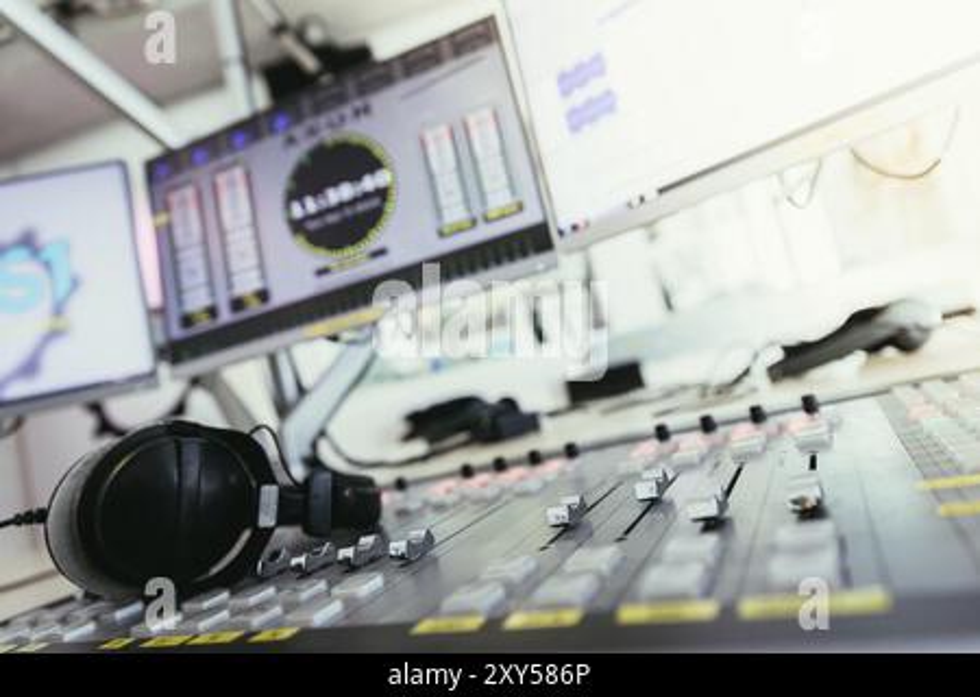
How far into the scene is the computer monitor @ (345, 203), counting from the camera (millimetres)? about 1017 millimetres
